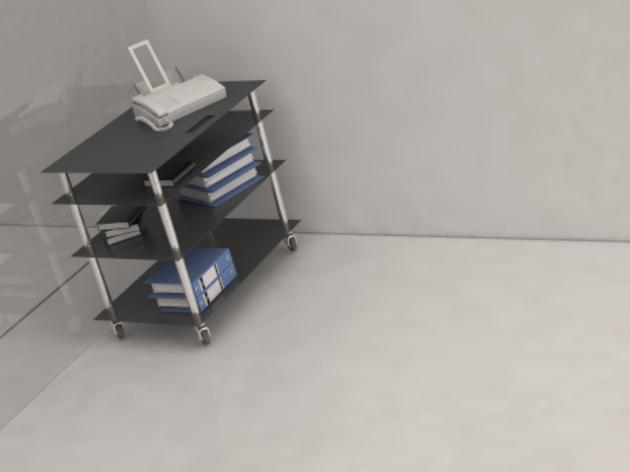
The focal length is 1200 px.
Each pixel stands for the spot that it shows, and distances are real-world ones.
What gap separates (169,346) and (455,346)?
4.32 ft

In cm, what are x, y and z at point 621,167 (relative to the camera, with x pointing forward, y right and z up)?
(515, 132, 30)

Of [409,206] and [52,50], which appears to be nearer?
[52,50]

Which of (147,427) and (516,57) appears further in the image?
(516,57)

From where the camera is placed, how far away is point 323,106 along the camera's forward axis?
5.69 m

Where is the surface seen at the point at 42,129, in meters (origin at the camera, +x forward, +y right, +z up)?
(5.24, -1.15, 0.44)

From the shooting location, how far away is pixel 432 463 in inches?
165

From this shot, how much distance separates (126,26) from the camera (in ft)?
18.8

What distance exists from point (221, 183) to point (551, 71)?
1.54 metres

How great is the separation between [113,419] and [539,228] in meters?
2.08

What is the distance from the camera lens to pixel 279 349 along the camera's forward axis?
512 centimetres

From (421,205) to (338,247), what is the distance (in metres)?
0.47

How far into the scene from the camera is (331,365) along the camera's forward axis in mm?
4912

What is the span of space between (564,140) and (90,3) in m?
2.18

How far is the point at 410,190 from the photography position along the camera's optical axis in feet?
18.7

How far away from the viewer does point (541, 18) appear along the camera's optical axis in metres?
5.00

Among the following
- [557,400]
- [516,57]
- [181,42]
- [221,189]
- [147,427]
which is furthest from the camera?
[181,42]

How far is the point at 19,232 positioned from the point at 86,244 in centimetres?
31

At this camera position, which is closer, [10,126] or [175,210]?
[10,126]

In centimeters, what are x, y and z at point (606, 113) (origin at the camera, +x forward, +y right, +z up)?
(506, 123, 52)

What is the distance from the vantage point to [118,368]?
5.28 m

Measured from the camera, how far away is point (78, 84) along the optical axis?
5.43 meters

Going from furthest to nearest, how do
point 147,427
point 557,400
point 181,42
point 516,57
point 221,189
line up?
point 181,42
point 221,189
point 516,57
point 147,427
point 557,400
